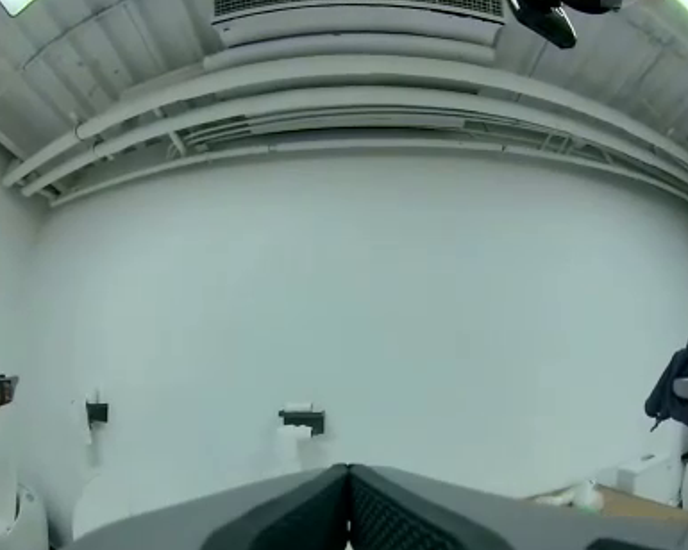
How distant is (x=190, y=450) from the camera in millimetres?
891

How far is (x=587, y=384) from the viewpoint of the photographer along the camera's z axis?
95.7 centimetres

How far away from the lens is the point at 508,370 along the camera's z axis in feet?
3.292

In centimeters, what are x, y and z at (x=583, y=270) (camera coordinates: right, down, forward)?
(128.3, -8.6, 120.0)

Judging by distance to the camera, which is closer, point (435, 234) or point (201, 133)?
point (435, 234)

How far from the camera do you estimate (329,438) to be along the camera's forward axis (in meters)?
0.916

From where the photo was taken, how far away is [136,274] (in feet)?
4.101

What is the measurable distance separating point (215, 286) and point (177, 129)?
889mm

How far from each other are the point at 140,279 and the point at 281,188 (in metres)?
0.881

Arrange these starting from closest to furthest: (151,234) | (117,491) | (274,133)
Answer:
(117,491) < (151,234) < (274,133)

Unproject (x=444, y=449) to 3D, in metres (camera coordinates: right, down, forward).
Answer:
(0.405, 0.673, 0.883)

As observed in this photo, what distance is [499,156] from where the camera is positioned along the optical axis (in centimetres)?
151.3

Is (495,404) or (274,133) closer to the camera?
(495,404)

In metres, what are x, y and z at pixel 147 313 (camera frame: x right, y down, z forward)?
(-0.971, 0.151, 1.155)

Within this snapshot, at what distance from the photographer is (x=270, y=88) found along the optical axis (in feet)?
4.102

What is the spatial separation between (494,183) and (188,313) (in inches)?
67.85

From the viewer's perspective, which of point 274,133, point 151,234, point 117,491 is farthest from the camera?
point 274,133

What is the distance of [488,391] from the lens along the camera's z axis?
97.0 cm

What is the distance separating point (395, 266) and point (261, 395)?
31.51 inches

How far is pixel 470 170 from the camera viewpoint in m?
1.453

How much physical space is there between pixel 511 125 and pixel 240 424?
6.927ft

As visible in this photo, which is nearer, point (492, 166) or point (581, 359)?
point (581, 359)

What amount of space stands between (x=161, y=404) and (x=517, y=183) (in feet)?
7.138
